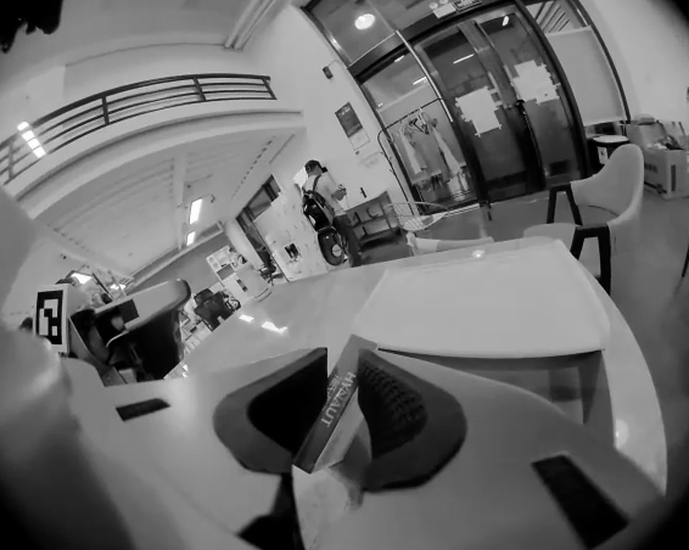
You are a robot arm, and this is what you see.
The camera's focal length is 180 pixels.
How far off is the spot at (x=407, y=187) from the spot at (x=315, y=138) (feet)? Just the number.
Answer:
5.3
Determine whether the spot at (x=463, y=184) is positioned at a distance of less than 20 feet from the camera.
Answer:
yep
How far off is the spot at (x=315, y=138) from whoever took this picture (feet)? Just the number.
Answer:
8.0
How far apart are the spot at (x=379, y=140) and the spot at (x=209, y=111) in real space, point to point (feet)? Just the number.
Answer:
6.9
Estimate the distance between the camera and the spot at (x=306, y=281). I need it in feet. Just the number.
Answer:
2.4
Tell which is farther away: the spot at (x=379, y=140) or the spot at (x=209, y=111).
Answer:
spot at (x=379, y=140)
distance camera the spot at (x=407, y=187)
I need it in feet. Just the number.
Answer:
7.9
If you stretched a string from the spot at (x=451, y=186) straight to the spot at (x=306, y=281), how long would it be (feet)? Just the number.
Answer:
8.2
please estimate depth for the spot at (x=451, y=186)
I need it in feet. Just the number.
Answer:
7.1
